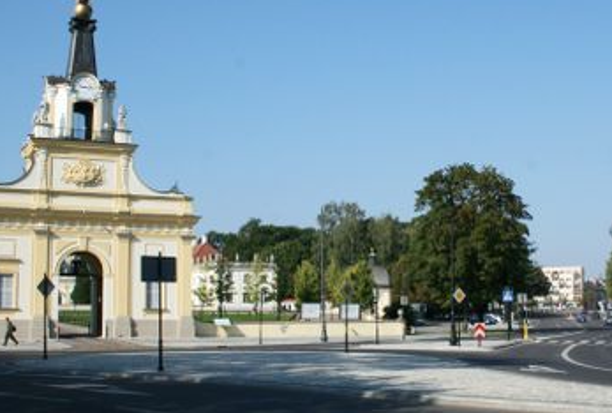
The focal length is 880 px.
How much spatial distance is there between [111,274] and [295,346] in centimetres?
1682

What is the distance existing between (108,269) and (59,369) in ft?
97.3

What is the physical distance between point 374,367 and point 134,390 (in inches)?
312

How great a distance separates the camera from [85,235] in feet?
190

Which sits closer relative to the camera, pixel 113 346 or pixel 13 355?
pixel 13 355

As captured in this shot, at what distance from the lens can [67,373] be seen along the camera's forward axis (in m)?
27.4

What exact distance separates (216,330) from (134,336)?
21.4ft

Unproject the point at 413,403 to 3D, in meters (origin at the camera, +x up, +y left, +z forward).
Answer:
(-3.80, -2.07, 16.75)

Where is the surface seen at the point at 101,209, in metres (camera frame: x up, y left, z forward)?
(-0.23, 13.14, 58.95)

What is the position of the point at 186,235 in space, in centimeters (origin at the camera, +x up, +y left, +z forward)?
(-200, 800, 6058)

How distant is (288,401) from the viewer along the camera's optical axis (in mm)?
17441

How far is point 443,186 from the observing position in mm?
71929

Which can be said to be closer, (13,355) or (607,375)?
(607,375)

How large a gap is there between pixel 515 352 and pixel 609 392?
78.3 feet

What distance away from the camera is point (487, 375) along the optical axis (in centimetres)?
2245

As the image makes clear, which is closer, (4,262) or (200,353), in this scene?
(200,353)

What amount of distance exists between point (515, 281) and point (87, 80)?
35.1m

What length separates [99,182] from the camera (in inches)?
2339

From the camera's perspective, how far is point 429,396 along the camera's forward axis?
1692cm

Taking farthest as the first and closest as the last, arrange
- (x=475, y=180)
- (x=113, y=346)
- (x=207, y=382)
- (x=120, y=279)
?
(x=475, y=180)
(x=120, y=279)
(x=113, y=346)
(x=207, y=382)

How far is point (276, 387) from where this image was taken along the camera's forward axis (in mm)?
20875

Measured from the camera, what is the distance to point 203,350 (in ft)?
142

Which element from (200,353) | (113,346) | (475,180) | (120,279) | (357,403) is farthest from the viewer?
(475,180)
